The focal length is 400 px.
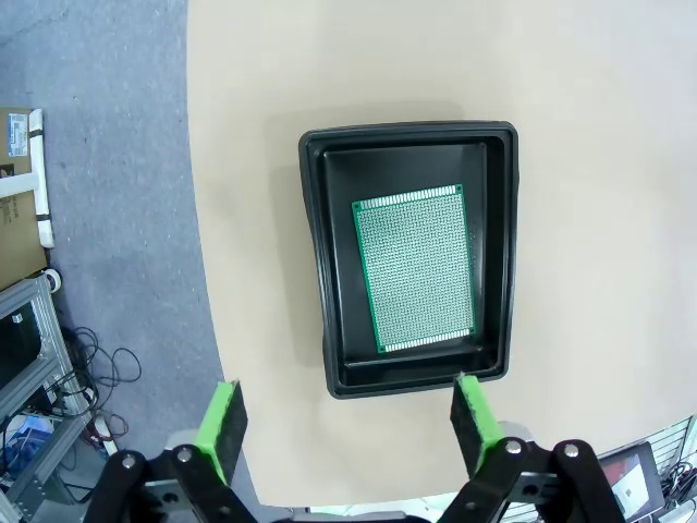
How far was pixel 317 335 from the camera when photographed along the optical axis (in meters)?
0.299

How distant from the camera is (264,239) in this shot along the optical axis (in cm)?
27.4

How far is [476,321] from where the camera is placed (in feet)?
0.980

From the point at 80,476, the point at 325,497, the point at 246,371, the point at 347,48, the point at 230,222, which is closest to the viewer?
the point at 347,48

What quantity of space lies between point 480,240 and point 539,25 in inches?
6.97

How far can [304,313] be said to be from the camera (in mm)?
292

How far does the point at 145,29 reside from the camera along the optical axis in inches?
36.90

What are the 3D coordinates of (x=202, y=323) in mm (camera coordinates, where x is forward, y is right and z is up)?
(1237, -489, -187)

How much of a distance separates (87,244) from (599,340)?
4.626 ft

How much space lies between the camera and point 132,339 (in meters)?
1.249

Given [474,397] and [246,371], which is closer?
[474,397]

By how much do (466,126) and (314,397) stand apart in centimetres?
23.9

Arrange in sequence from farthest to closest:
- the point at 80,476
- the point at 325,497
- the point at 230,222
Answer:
the point at 80,476 > the point at 325,497 > the point at 230,222

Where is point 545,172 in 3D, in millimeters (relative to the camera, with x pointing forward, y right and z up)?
(269, 150, 72)

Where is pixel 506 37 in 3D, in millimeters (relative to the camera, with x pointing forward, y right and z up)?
(237, 116, 169)

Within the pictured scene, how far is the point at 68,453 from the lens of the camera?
146.8 cm

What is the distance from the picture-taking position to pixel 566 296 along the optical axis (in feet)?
0.988

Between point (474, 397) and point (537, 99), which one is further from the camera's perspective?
point (537, 99)

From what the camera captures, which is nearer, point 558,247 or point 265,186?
point 265,186

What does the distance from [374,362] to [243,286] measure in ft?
0.384

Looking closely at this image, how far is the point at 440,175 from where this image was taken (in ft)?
0.861

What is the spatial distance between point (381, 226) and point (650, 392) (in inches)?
15.13

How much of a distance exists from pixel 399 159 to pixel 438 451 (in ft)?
0.883
